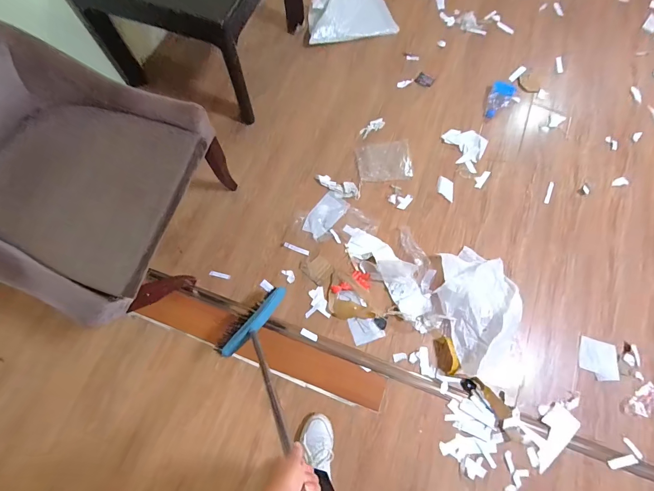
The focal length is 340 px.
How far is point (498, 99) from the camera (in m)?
1.386
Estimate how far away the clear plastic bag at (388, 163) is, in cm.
132.7
